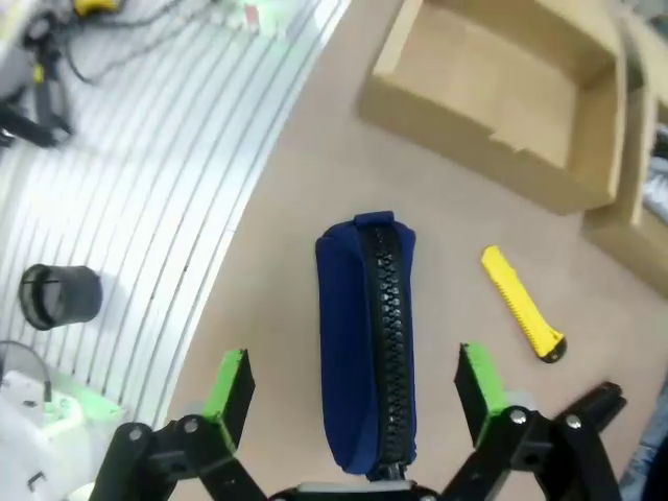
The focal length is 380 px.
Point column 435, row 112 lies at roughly 28 centimetres from the camera.
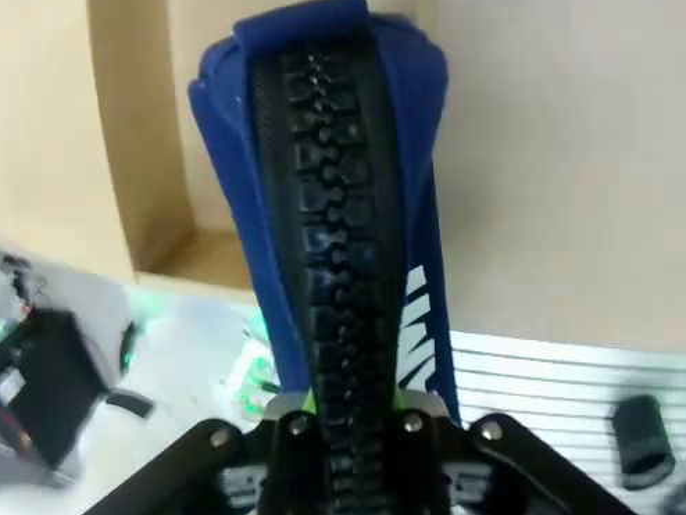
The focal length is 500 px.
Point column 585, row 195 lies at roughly 31 centimetres from the camera.
